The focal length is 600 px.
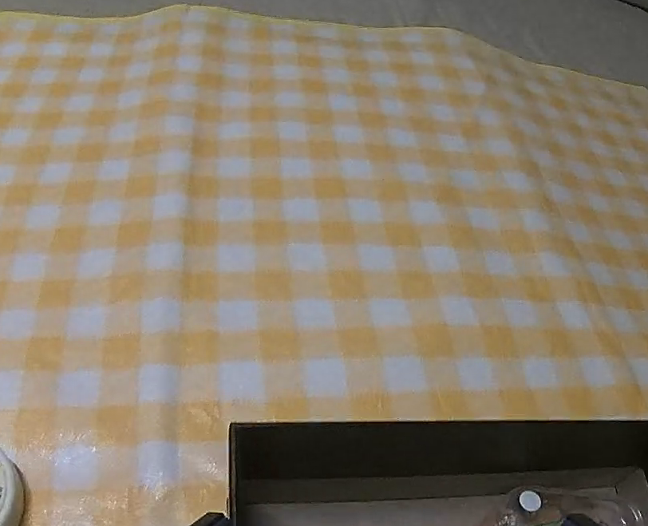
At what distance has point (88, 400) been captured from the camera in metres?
0.254

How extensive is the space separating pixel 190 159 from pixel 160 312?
123 millimetres

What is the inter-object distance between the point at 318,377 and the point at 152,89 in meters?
0.264

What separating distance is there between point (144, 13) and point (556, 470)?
1.678ft

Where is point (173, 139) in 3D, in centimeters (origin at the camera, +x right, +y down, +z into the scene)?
(-10.0, -8.5, 38.4)

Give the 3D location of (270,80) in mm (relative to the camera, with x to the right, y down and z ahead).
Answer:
(-44, -144, 451)

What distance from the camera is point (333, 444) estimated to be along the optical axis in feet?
0.657

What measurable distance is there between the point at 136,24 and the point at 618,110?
47.3 cm

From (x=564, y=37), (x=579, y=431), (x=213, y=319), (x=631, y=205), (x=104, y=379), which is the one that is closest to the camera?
(x=579, y=431)

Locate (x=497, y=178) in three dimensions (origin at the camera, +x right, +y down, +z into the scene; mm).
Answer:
(123, -64, 415)

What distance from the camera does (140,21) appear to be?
490mm

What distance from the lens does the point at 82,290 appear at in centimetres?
29.6

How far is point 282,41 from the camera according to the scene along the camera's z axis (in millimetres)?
496

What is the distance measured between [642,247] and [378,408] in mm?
267

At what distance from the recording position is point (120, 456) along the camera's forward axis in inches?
9.39

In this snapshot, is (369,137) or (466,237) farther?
(369,137)

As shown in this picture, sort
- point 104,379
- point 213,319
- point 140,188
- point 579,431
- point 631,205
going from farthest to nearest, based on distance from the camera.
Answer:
point 631,205
point 140,188
point 213,319
point 104,379
point 579,431

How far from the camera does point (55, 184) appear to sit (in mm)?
346

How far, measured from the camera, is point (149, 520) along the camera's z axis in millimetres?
221

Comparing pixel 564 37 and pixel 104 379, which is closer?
pixel 104 379

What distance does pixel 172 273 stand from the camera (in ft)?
1.023

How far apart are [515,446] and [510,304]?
13.2cm

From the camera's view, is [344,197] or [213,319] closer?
[213,319]
